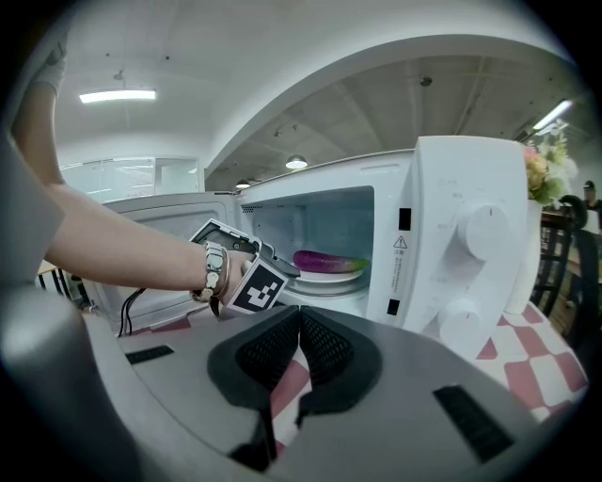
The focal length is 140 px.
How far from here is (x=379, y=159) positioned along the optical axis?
12.7cm

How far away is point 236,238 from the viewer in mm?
198

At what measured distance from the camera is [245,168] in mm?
4157

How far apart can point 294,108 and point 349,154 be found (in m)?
2.538

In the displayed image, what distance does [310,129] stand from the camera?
302.0 centimetres

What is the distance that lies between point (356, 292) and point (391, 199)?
0.595 feet

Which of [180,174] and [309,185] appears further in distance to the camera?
[180,174]

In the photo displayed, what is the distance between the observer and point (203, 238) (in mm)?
173

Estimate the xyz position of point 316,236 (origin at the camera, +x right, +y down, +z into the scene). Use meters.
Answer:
(0.048, -0.008, 0.505)

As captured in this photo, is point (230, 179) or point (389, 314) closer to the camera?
point (389, 314)

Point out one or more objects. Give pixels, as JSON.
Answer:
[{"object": "purple eggplant", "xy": [324, 261]}]

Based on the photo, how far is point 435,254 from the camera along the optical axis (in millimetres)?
89

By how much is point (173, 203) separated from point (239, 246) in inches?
6.70

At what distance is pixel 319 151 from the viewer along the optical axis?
4.026m

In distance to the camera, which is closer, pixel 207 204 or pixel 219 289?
pixel 219 289

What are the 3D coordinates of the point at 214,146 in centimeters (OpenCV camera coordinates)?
(-169.2, -178.0, 219.2)

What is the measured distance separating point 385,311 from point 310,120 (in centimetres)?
382.9

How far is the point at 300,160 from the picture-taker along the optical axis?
9.447 feet
